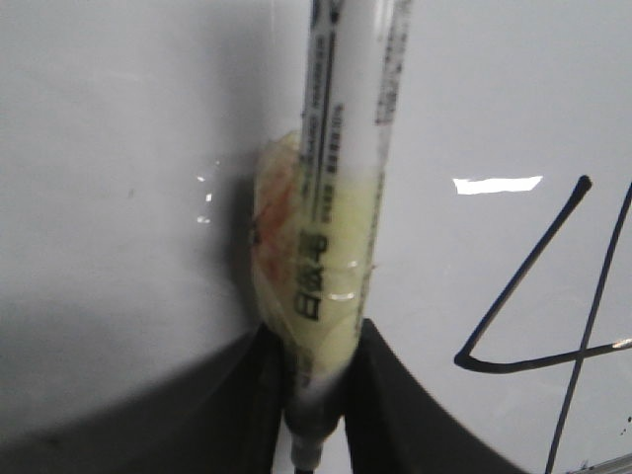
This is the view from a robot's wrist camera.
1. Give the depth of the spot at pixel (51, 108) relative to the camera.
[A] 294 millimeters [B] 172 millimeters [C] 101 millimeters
C
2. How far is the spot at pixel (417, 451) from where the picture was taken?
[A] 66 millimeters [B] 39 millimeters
A
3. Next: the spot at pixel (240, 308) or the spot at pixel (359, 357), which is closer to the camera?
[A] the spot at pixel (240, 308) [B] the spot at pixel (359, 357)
B
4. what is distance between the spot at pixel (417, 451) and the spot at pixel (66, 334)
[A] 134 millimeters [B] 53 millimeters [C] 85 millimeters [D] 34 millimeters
C
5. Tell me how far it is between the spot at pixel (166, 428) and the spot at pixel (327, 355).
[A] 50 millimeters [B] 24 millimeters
A
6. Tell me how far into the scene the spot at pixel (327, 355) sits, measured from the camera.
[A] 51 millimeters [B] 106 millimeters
B
